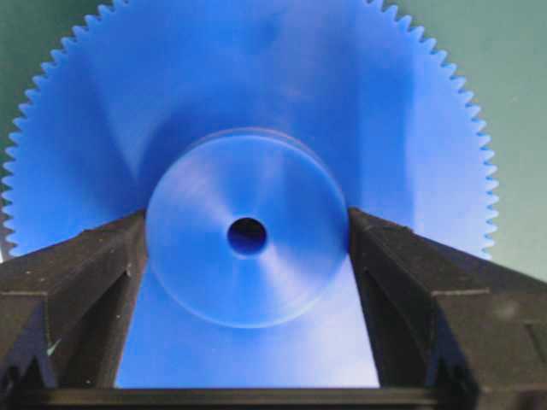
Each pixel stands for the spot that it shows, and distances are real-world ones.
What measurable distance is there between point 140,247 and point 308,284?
0.166 feet

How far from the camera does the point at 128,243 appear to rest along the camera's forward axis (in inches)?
5.53

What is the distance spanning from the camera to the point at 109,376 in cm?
13.1

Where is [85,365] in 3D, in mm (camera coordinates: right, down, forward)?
(-41, 38, 125)

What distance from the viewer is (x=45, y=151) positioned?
0.165 m

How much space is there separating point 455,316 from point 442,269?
1.8 centimetres

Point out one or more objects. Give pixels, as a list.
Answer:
- large gear (249, 214)

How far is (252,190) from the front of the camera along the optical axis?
15.3 centimetres

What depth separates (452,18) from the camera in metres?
0.164

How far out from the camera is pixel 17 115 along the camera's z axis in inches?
6.68

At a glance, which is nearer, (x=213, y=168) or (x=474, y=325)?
(x=474, y=325)

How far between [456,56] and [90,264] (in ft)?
0.410

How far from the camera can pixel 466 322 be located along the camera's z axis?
0.296 feet

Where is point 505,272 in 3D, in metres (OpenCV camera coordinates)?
(0.047, 0.014, 0.106)

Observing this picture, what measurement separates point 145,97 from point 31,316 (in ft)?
0.281

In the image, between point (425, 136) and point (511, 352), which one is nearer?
point (511, 352)

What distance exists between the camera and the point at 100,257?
4.77 inches
